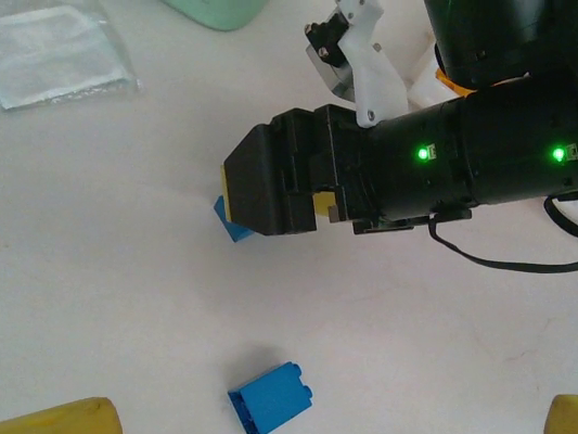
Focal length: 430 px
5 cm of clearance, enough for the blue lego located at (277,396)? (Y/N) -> Y
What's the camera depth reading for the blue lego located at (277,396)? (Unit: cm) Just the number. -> 26.5
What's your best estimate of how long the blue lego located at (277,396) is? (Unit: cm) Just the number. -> 4.7
